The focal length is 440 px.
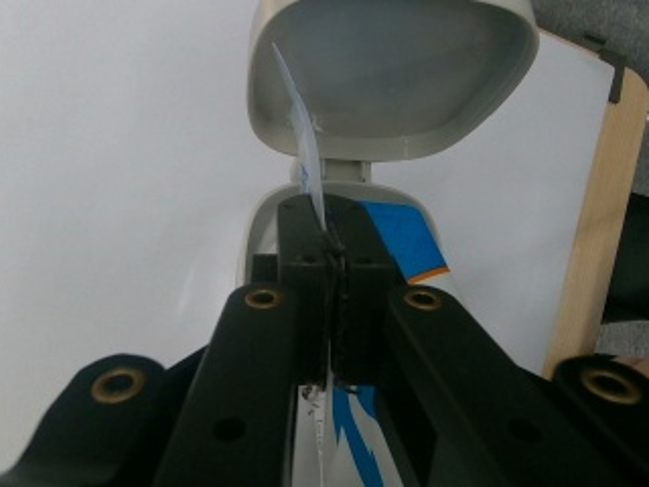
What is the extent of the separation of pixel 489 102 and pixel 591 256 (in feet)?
0.73

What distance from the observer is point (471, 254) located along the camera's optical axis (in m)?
0.28

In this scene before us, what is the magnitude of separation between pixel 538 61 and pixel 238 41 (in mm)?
215

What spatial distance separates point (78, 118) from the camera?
256mm

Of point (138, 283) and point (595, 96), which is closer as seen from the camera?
point (138, 283)

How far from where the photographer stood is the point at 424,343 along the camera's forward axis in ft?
0.23

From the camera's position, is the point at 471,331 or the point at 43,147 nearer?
the point at 471,331

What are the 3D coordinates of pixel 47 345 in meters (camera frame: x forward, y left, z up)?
(0.223, 0.148, -0.055)

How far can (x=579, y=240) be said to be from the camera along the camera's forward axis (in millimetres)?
309

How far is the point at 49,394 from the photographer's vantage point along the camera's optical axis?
0.715 ft

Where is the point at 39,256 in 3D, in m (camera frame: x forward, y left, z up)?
(0.233, 0.159, -0.007)

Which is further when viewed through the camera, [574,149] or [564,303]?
[574,149]

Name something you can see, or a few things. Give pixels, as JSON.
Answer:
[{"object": "thin white sheet", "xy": [309, 161]}]

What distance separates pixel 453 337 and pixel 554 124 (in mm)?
302

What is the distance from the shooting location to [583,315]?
0.969 ft

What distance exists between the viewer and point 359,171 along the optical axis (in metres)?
0.17

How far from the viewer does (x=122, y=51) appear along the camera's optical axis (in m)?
0.27

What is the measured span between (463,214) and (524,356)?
0.09 m
